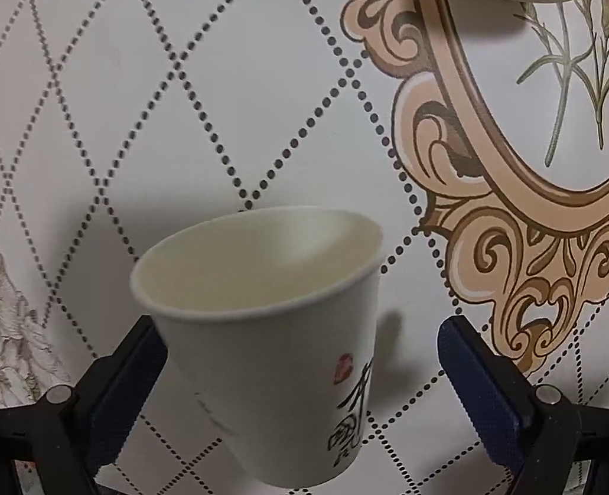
Given 9 cm, is pixel 481,232 nearer the camera than that? Answer yes or no.
Answer: No
Guess how far pixel 511,134 is from the lens.
Answer: 12.6 cm
Is pixel 49,209 more than 20 cm from where the picture was taken? Answer yes or no.
Answer: No
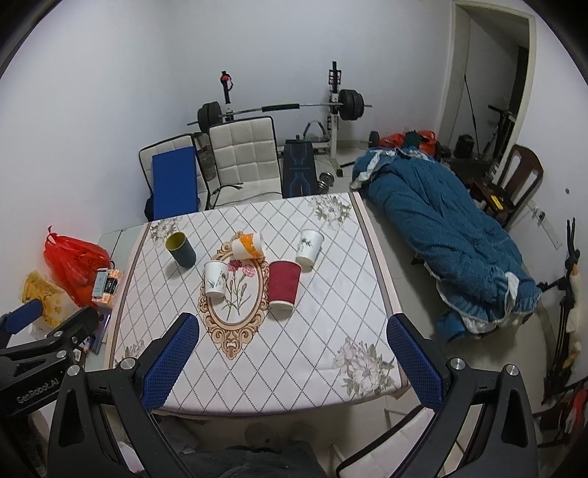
Given 100 cm, is pixel 242,181 nearer the camera than that? Answer yes or no.
Answer: No
Guess how far pixel 295,76 is from the lens.
Answer: 173.5 cm
Is pixel 290,152 more than 500 cm from where the picture was taken? Answer yes or no.
Answer: No
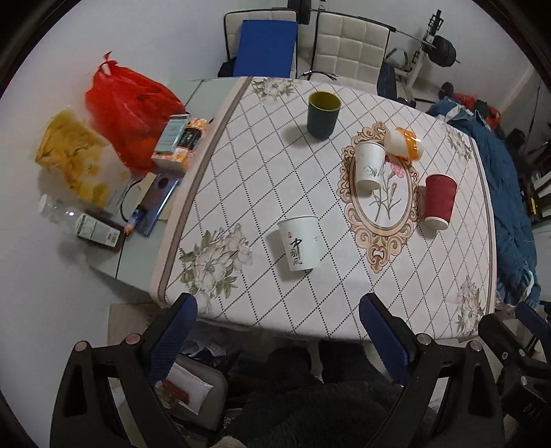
Given 81 cm, is pixel 232,164 nearer the camera than that? Answer yes or no.
Answer: Yes
Guess how far pixel 420,330 is from the lens.
Answer: 34.9 cm
Is pixel 342,146 more than 100 cm from where the picture was taken? Answer yes or no.
Answer: No
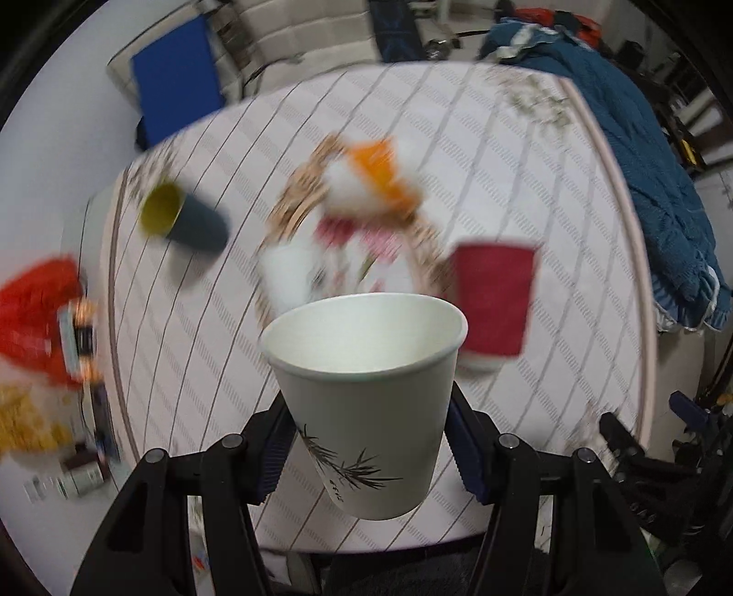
Given 39 cm, is pixel 441,473 nearer the camera than that? Answer yes or no.
Answer: Yes
Guess how far pixel 477,308 is from the lens.
Answer: 23.2 cm
Is pixel 318,406 more than 10 cm from where the picture was taken? Answer yes or no.
Answer: No
